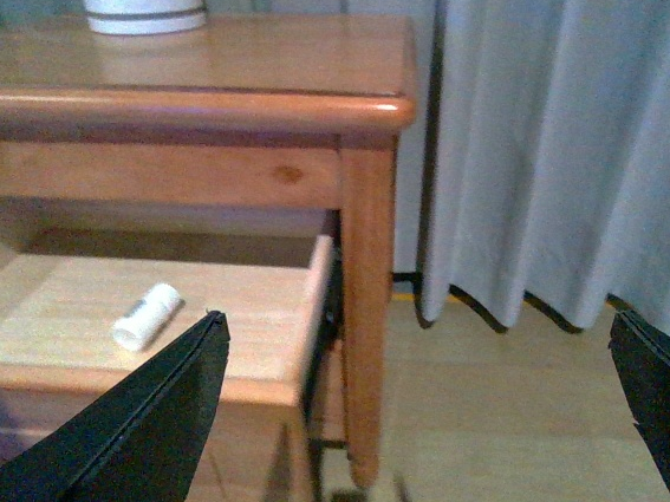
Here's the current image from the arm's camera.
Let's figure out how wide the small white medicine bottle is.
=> approximately 1.2 in
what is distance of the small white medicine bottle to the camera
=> approximately 15.0 in
